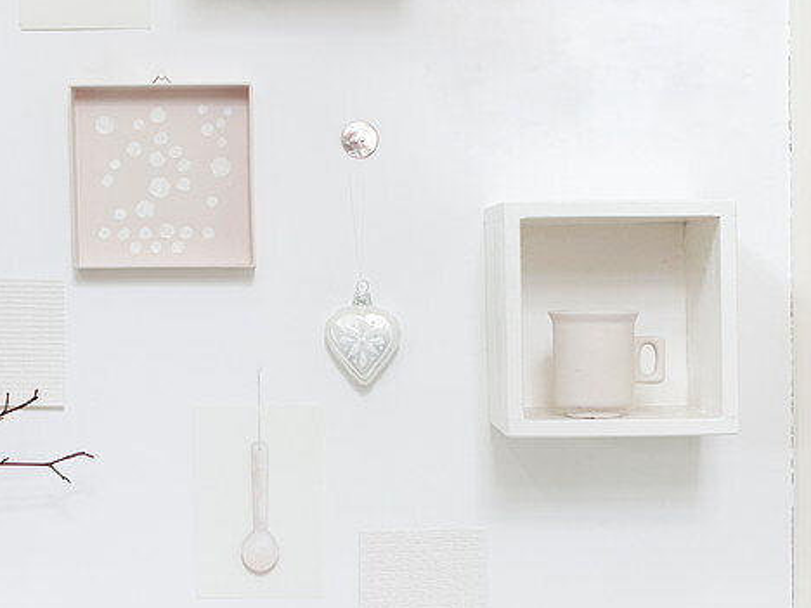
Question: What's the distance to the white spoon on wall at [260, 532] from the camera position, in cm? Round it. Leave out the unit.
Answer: 163

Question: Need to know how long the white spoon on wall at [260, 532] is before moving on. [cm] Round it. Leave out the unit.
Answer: 16

